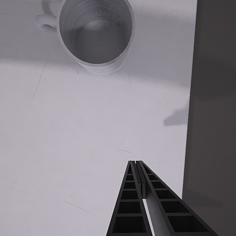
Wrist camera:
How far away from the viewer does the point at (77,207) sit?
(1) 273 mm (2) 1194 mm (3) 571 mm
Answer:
(1)
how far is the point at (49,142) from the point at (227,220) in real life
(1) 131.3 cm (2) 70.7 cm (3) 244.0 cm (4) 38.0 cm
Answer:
(1)
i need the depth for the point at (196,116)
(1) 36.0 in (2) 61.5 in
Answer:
(1)
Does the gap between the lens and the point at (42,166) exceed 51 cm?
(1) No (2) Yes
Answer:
(1)
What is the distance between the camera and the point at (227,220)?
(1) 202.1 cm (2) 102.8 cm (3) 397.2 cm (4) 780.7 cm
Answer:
(2)
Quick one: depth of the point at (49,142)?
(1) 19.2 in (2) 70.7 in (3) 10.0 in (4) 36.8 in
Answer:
(3)
